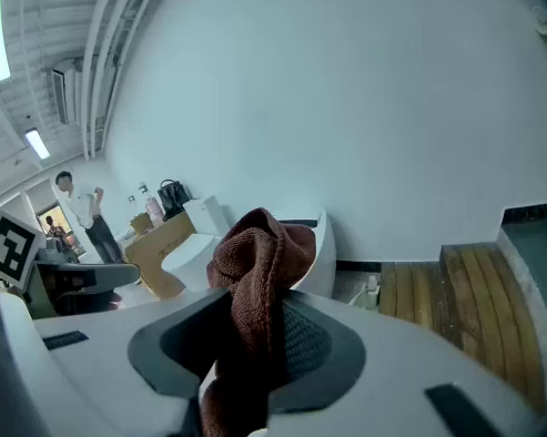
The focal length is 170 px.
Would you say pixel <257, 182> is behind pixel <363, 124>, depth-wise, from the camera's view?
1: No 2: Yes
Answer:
2: Yes
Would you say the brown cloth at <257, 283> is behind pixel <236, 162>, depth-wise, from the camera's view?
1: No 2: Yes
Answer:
1: No
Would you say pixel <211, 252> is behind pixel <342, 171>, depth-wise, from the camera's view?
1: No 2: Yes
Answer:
2: Yes
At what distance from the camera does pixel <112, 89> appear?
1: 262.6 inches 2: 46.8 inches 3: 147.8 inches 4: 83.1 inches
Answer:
2: 46.8 inches
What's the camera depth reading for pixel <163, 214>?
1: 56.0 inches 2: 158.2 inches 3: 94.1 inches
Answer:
1: 56.0 inches
